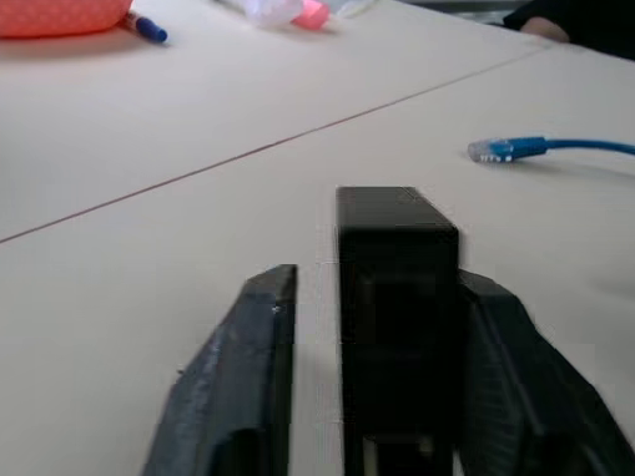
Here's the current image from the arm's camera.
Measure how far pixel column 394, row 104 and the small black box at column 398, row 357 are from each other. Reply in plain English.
Straight-line distance, pixel column 394, row 104 to the small black box at column 398, row 357: 0.300m.
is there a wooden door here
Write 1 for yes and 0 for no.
0
